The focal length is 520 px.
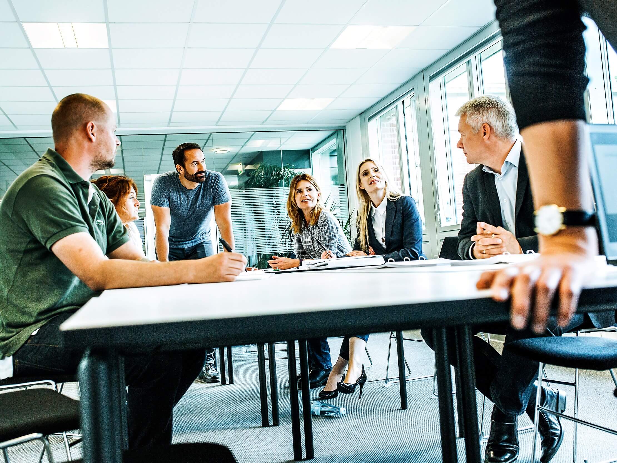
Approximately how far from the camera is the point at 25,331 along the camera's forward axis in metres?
1.41

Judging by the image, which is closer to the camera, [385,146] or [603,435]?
[603,435]

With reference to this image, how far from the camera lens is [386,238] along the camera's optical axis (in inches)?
129

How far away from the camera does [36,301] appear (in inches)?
57.1

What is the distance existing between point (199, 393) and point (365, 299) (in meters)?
2.92

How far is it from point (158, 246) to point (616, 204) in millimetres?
3211

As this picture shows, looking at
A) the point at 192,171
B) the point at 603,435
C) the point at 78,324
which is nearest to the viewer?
the point at 78,324

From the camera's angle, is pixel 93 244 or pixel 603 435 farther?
pixel 603 435

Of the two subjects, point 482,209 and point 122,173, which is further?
point 122,173

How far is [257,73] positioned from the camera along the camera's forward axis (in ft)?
17.1

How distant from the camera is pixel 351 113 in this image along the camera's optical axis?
709 cm

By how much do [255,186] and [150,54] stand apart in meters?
3.14

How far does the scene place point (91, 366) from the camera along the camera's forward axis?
1.52 ft

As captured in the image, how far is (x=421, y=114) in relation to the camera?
5.72 metres

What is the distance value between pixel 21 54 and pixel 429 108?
3859mm

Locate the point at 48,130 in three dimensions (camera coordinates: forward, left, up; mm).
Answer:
(6586, 3260, 1270)

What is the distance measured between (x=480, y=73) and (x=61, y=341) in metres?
5.07

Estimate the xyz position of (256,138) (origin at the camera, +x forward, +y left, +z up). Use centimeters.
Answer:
(745, 74, 132)

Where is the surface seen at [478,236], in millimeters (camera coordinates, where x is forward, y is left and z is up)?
(1909, -617, -18)

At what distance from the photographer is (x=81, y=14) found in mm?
3791

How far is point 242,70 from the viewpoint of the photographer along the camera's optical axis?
512 centimetres

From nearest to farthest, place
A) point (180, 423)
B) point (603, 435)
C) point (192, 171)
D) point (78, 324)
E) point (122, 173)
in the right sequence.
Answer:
point (78, 324) < point (603, 435) < point (180, 423) < point (192, 171) < point (122, 173)

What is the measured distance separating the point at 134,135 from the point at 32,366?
20.0 ft
